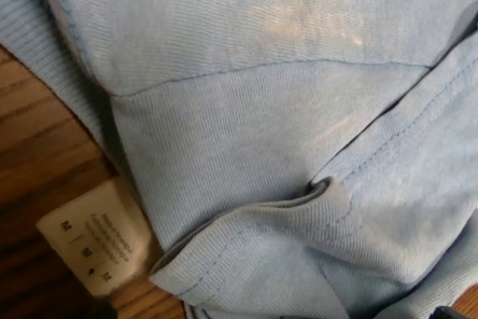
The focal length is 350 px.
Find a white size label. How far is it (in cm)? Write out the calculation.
Pixel: (99, 237)
Endpoints: (76, 197), (127, 282)
Apparent size = √((127 - 76)² + (282 - 197)²) = 99 px
Real size ≈ 2.7 cm
Depth = focal length · real size / apparent size = 350 · 2.7 / 99 = 9.5 cm
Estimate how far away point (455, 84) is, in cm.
12.9
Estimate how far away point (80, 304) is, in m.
0.092
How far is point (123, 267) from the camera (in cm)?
9.7
